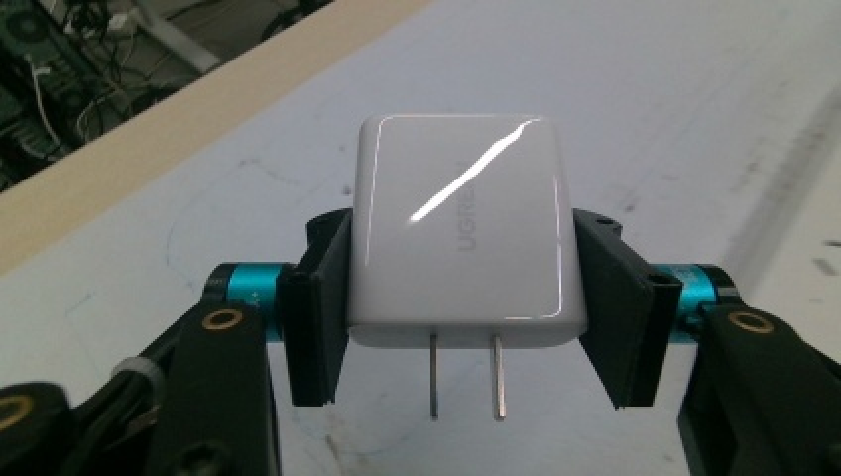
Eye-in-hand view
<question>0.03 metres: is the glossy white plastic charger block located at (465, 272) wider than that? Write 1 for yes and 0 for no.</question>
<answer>1</answer>
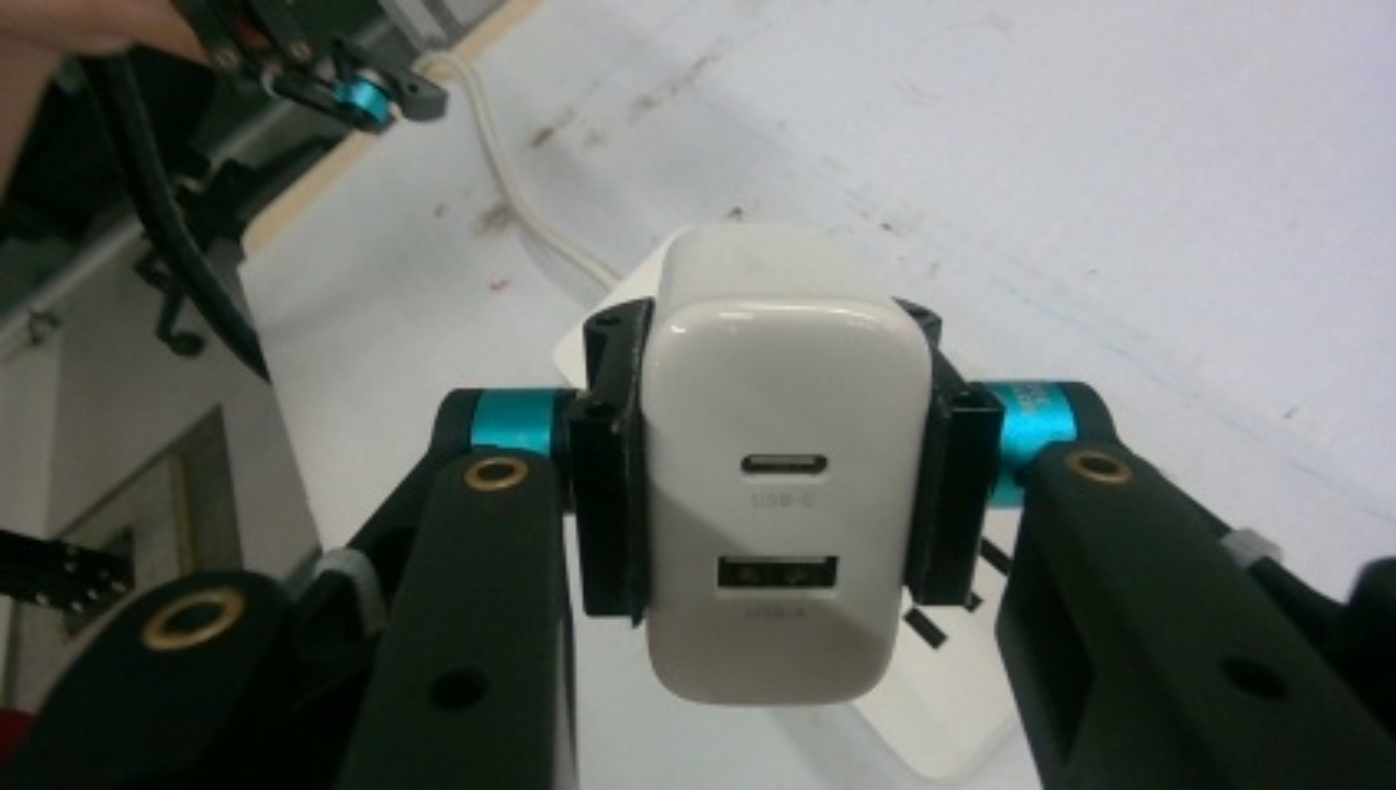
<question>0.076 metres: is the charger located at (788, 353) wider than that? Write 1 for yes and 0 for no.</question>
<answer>0</answer>
